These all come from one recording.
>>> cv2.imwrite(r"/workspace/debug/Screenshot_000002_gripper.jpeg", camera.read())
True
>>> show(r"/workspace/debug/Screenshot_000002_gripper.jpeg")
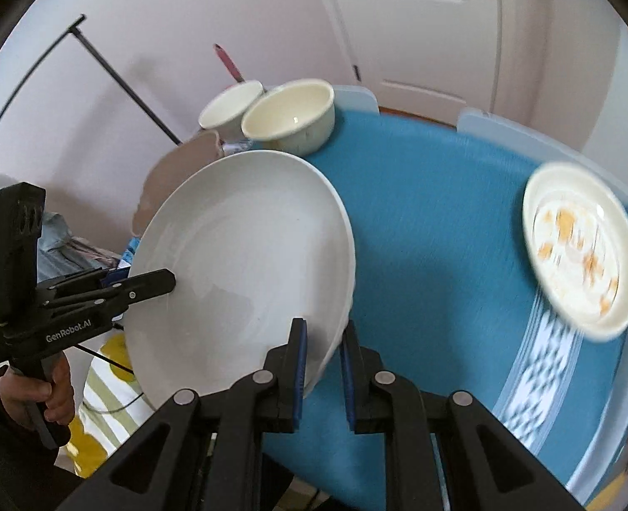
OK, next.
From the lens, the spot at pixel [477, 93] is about 81.1 centimetres away.
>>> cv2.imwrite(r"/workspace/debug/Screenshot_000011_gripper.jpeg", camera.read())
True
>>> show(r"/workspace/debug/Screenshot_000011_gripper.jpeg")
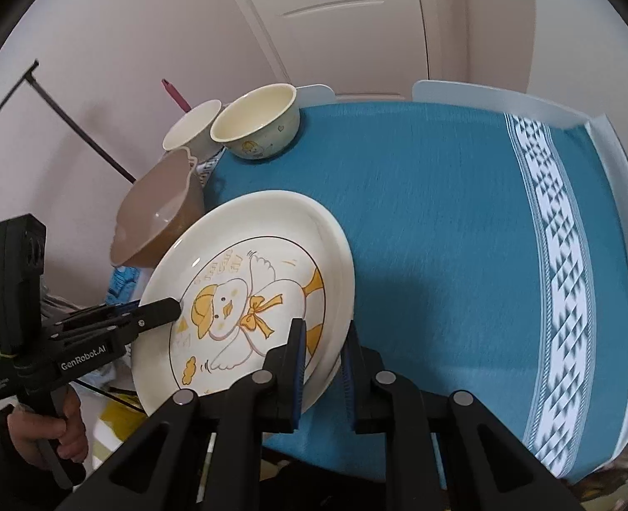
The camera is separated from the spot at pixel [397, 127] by 25.4 centimetres.
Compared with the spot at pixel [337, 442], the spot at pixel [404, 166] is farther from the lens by 8.0 centimetres.
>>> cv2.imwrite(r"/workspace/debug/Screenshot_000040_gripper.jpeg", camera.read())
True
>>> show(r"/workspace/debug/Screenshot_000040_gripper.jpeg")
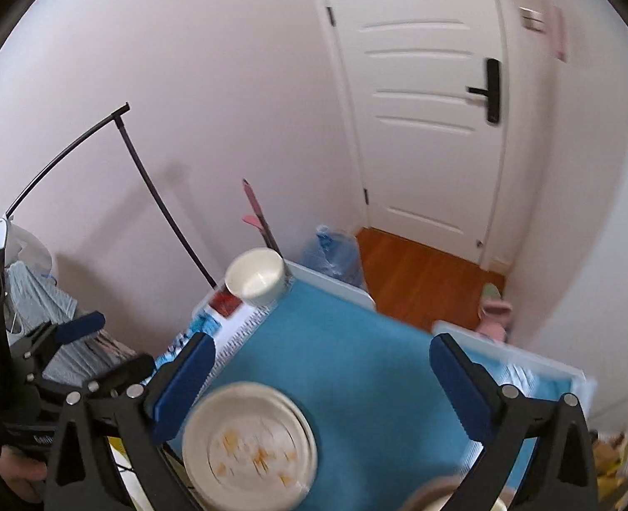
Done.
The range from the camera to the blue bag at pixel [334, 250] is 100.0 centimetres.
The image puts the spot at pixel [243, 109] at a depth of 77.5 centimetres.
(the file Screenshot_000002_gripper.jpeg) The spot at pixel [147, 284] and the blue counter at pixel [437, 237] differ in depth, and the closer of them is the spot at pixel [147, 284].
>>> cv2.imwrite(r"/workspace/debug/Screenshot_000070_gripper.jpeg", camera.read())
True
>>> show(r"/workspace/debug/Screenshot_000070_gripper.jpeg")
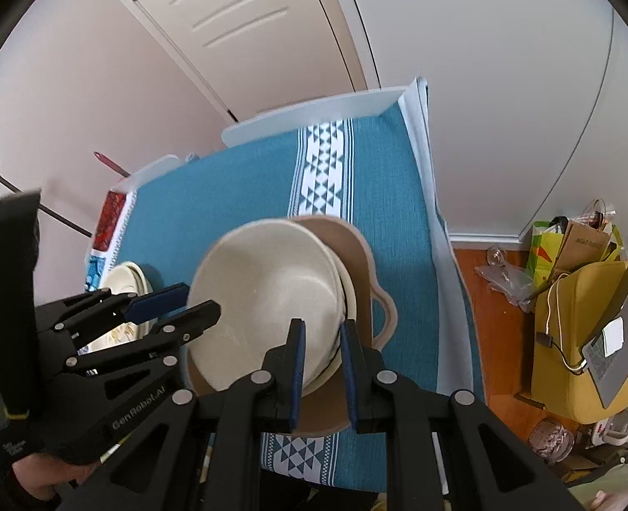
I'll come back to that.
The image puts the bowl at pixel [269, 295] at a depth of 16.3 centimetres.
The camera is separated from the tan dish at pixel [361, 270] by 14.7 centimetres.
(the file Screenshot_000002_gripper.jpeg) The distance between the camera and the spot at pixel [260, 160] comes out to 15.3 centimetres.
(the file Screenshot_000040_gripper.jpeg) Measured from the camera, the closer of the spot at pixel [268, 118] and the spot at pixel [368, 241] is the spot at pixel [268, 118].
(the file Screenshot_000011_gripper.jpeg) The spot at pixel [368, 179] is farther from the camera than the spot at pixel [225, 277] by 6.4 centimetres.
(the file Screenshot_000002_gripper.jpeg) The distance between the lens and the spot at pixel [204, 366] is 14.6 centimetres.
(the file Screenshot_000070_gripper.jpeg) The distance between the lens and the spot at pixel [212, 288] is 16.5 centimetres.
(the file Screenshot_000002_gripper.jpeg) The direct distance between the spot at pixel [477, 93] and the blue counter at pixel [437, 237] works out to 113.3 centimetres.
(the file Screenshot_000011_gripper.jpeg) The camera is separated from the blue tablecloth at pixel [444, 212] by 19.8 centimetres.
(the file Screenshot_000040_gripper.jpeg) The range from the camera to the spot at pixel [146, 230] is 67.4 centimetres.
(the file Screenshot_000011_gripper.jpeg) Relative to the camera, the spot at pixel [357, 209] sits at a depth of 22.6 centimetres.
